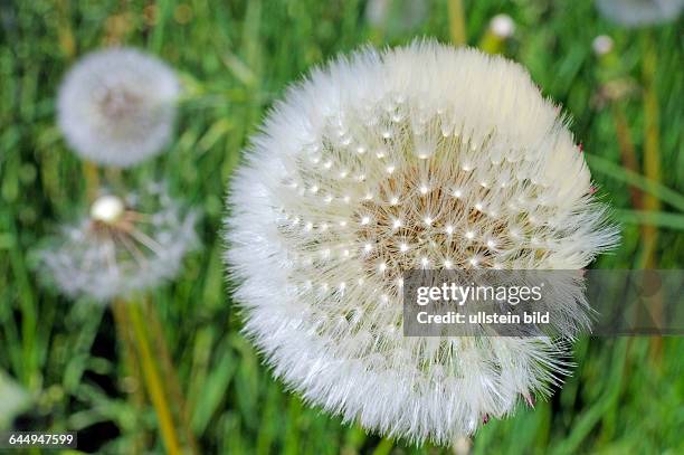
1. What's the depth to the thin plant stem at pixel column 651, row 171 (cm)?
36.3
